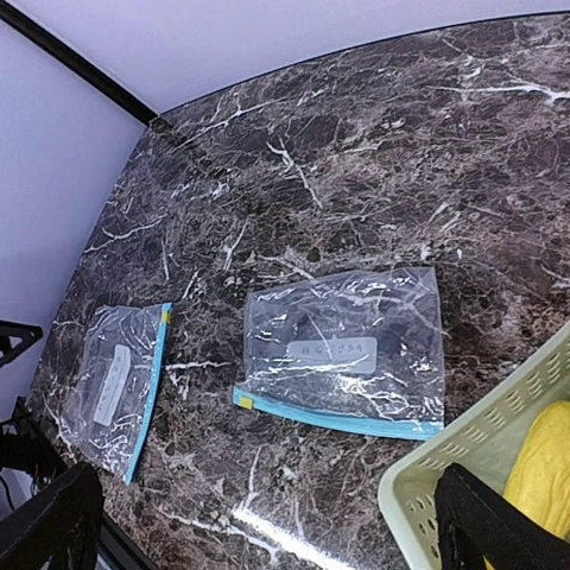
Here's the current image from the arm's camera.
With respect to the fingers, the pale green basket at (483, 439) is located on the right.
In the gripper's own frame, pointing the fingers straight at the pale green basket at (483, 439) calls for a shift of 5.3 inches right and 3.7 inches down.
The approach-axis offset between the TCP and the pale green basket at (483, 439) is 3.7 inches.
